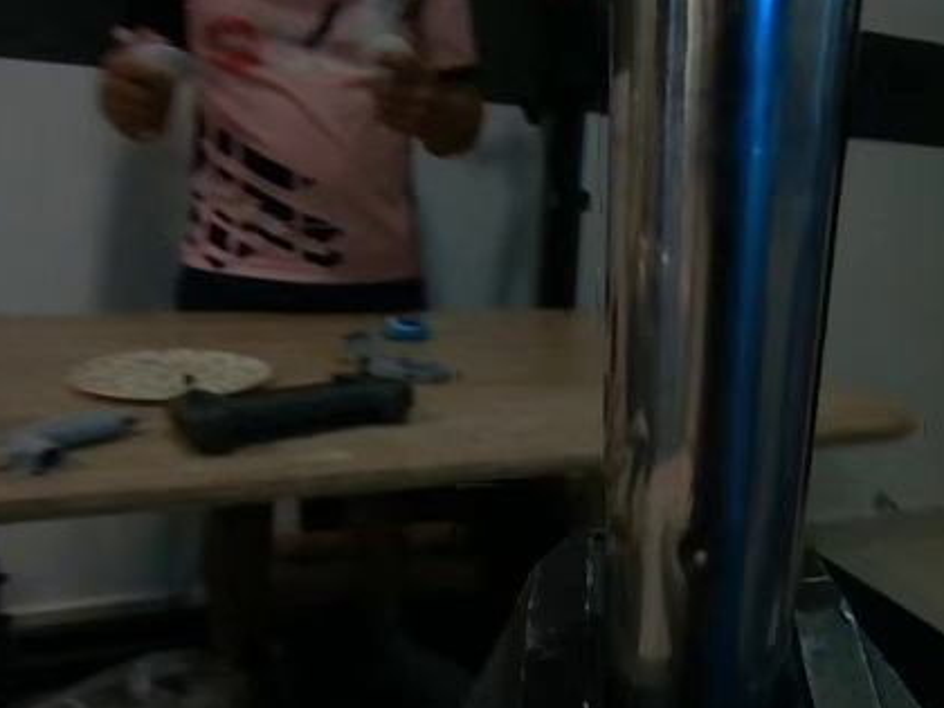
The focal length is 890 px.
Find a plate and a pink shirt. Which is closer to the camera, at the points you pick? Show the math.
Plate: pixel (138, 374), depth: about 80.3 cm
Pink shirt: pixel (302, 198), depth: about 105.7 cm
Depths: 80.3 < 105.7
Closer: plate
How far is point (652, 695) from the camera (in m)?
0.07
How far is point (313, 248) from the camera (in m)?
1.08
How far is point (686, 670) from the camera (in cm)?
7.1
